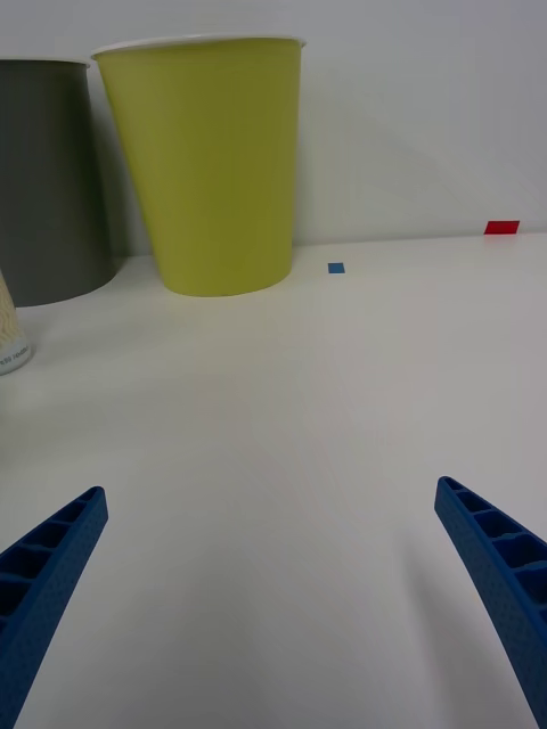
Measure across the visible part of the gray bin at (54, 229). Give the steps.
Physical span ≈ 22.9 cm
Opposite edges: (28, 59), (61, 299)
Apparent span = √((61 − 28)² + (299 − 59)²) = 242 px
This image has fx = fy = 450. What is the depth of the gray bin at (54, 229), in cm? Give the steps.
Distance = focal length × physical span / apparent span = 450 × 22.9 / 242 = 42.6 cm
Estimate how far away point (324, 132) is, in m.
0.560
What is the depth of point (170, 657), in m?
0.172
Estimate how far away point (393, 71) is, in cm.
52.5
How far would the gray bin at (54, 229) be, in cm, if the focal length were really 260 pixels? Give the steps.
Distance = focal length × physical span / apparent span = 260 × 22.9 / 242 = 24.6 cm
